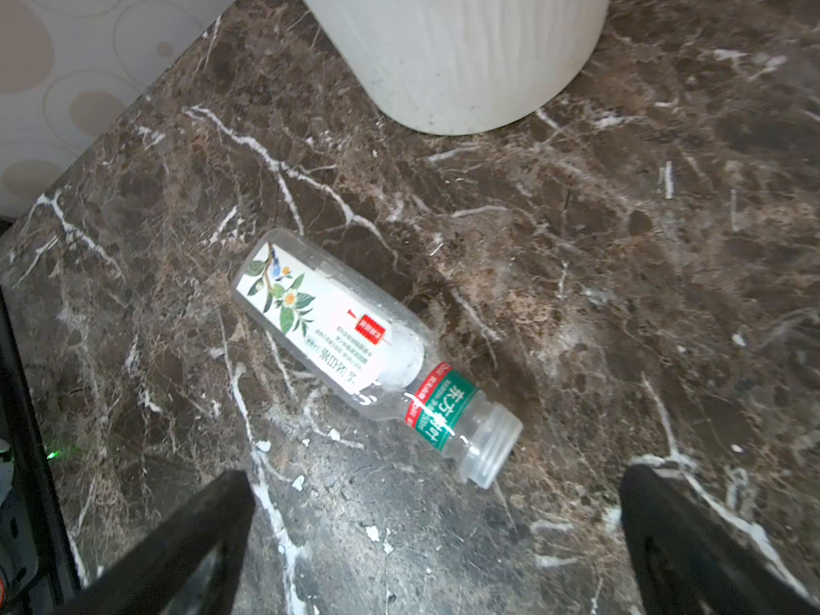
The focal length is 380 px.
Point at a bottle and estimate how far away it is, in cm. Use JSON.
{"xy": [342, 326], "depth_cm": 22.8}
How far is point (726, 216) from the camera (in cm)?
24.4
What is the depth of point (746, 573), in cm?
6.3
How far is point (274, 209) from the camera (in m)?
0.342
